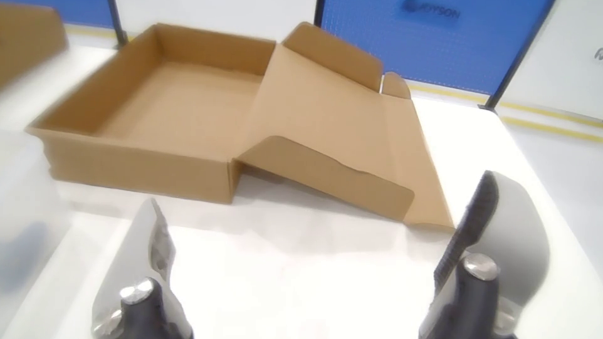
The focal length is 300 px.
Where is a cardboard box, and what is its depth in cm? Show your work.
Pixel: (182, 107)
Edge pixels: (75, 91), (420, 131)
Size in the image = √((420 − 75)² + (131 − 91)²) = 347 px
True size ≈ 48.9 cm
Distance from the camera = focal length × true size / size in the image = 300 × 48.9 / 347 = 42.3 cm
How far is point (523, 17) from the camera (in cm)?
202.6
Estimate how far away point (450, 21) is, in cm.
207.6
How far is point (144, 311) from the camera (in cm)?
7.5
